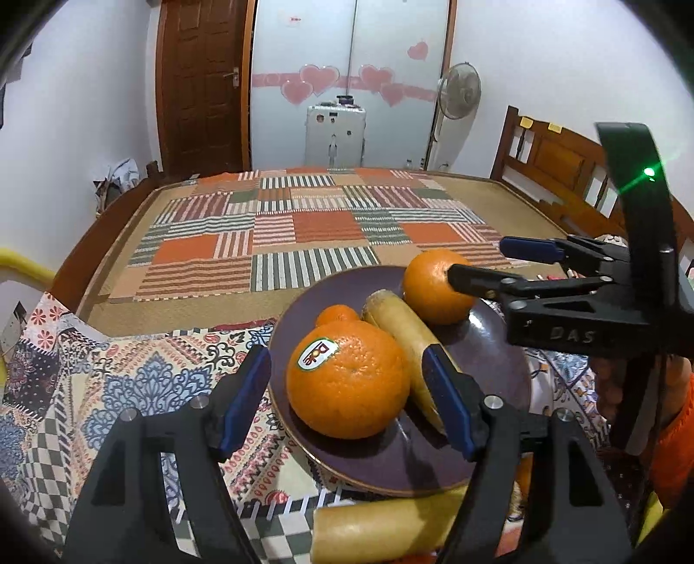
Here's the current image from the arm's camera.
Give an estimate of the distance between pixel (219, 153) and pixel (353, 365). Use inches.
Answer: 104
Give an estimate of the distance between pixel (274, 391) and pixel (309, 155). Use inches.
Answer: 65
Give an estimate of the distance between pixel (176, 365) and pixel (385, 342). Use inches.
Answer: 7
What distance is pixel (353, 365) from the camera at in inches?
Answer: 5
